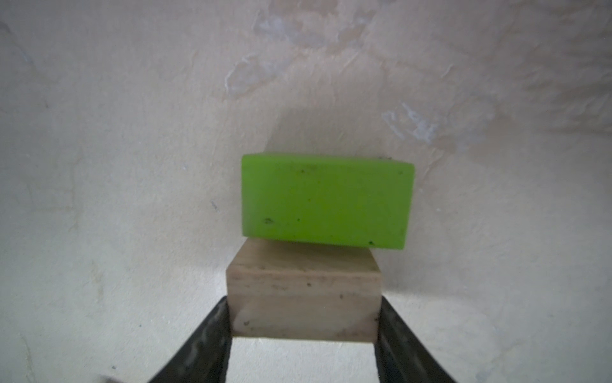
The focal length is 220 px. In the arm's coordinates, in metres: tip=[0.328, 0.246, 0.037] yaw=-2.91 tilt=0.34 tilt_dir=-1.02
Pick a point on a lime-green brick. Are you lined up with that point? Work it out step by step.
Lime-green brick: at (311, 198)
Spot straight below the gripper: (300, 311)
Offset right in the image ≈ 0.005 m
Offset up in the image ≈ 0.049 m
Image right, in the arm's axes = (cos(yaw), sin(yaw)) = (cos(-2.91), sin(-2.91)) = (-0.973, -0.230)
Image up, in the arm's axes = (-sin(yaw), cos(yaw)) = (0.230, -0.973)
Move = offset right × image right + offset up × image up = 0.005 × (-0.973, -0.230) + 0.049 × (0.230, -0.973) = (0.006, -0.049) m
Goal = tip + move = (0.328, 0.246) + (0.006, -0.049) = (0.334, 0.197) m
Distance to move = √(0.006² + (-0.049)²) = 0.049 m
Lined up (within 0.02 m)? 0.049 ≥ 0.02, so no
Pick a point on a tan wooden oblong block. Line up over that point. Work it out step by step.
Tan wooden oblong block: at (304, 290)
Spot straight below the gripper: (300, 311)
Offset right in the image ≈ 0.003 m
Offset up in the image ≈ 0.016 m
Image right, in the arm's axes = (cos(yaw), sin(yaw)) = (cos(-2.91), sin(-2.91)) = (-0.973, -0.230)
Image up, in the arm's axes = (-sin(yaw), cos(yaw)) = (0.230, -0.973)
Move = offset right × image right + offset up × image up = 0.003 × (-0.973, -0.230) + 0.016 × (0.230, -0.973) = (0.001, -0.016) m
Goal = tip + move = (0.328, 0.246) + (0.001, -0.016) = (0.329, 0.230) m
Distance to move = √(0.001² + (-0.016)²) = 0.016 m
Lined up before the move (within 0.02 m)? 0.016 < 0.02, so yes
